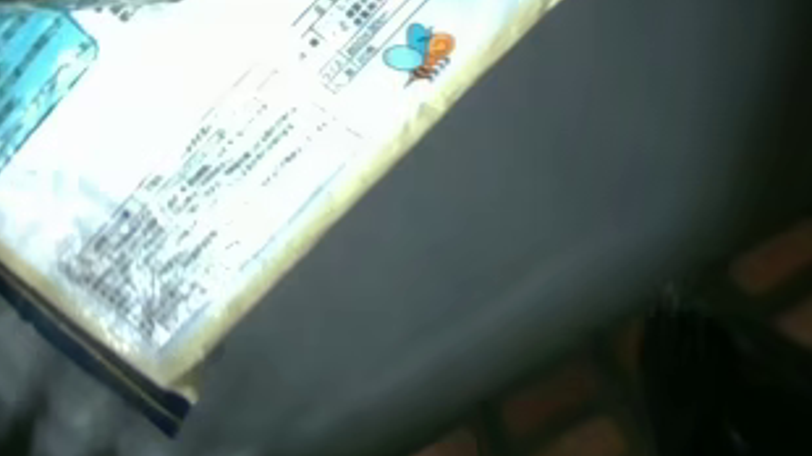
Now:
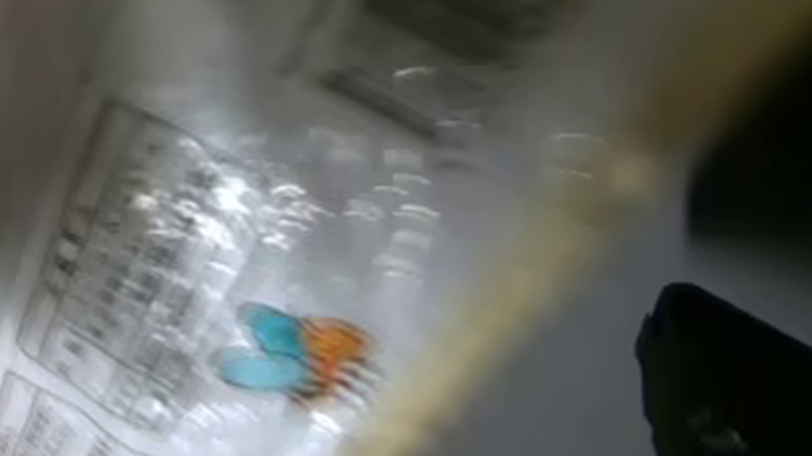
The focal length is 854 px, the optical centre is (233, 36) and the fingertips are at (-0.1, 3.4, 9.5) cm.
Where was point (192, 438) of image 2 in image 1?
[352, 98]
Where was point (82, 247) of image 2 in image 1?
out of view
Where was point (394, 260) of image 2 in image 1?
[480, 9]
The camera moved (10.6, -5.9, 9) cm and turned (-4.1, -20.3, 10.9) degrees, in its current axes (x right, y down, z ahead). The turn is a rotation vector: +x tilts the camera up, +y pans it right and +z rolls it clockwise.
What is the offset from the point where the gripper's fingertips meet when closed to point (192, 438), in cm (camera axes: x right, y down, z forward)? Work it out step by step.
In image 1: (352, 98)
Lens distortion: small
With the camera's turn undone = (352, 98) rotated by (4.1, 20.3, -10.9) degrees = (694, -18)
Shift in x = 694 - 192 = 502 px
Pixels from centre = 694 - 233 = 461 px
Depth = (focal length · move right - pixels from centre · move ahead) / shift = (854 · 10.6 - 461 · 9) / 502 = (9052.4 - 4149) / 502 = 4903.4 / 502 = 9.8 cm
Right of the camera = (x - centre x) · depth / focal length = (192 - 233) · 9.8 / 854 = -0.5 cm
Down from the camera = (y - centre y) · depth / focal length = (438 - 36) · 9.8 / 854 = 4.6 cm
Offset = (right, down, depth) - fingertips = (-0.5, 4.6, 9.8) - (-0.1, 3.4, 9.5) = (-0.4, 1.2, 0.3) cm
Between the fingers? maybe
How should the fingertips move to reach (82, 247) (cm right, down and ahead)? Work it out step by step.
In image 1: out of view, so can't triangulate
Depth ≈ 9.4 cm
Right of the camera = (x - centre x) · depth / focal length = (82 - 233) · 9.4 / 854 = -1.7 cm
Down from the camera = (y - centre y) · depth / focal length = (247 - 36) · 9.4 / 854 = 2.3 cm
Offset = (right, down, depth) - fingertips = (-1.7, 2.3, 9.4) - (-0.1, 3.4, 9.5) = (-1.6, -1.1, -0.1) cm
Between the fingers? yes
